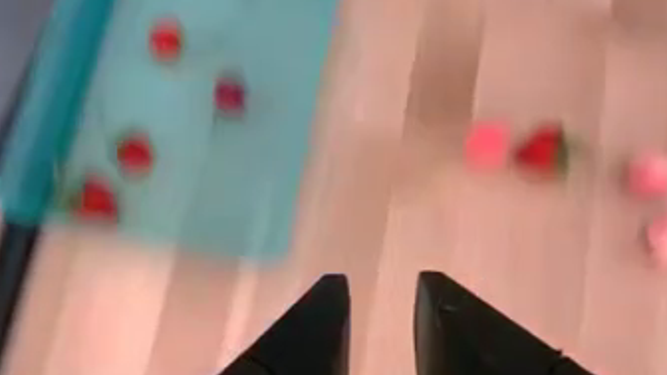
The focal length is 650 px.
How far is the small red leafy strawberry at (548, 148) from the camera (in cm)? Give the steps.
Physical size ~ 3.6 cm
Edges: (517, 148), (568, 148)
Size in the image = 568 - 517 = 51 px
Distance = focal length * physical size / size in the image = 650 * 3.6 / 51 = 45.9 cm
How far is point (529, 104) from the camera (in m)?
0.47
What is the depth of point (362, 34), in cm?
48.9
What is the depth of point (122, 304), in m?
0.44
